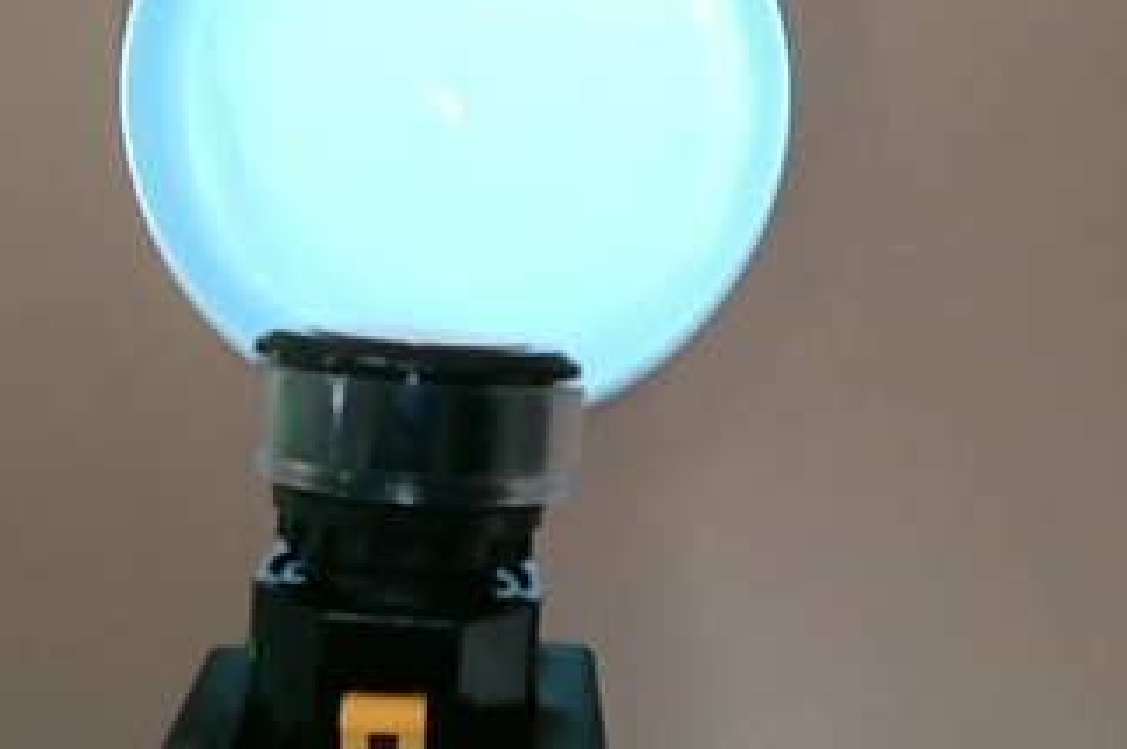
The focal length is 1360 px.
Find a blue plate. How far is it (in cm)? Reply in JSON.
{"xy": [456, 71], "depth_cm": 38.8}
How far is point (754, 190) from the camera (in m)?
0.383
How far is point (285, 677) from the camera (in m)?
0.127
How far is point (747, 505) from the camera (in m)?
0.407
